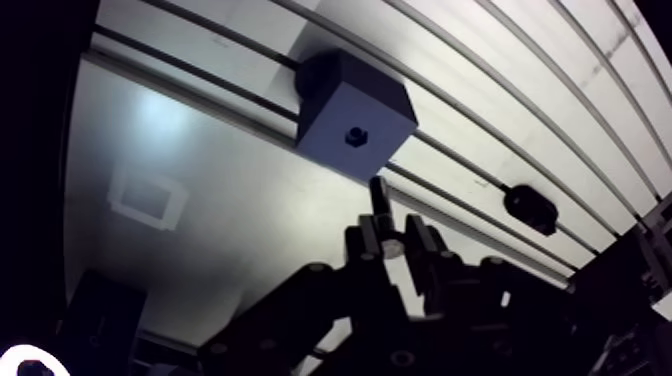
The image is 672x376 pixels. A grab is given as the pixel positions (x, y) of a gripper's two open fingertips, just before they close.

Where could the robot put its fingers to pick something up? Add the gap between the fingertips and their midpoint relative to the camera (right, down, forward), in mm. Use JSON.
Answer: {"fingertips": [[518, 227], [553, 191]], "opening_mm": 72, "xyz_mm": [282, 24, 450]}

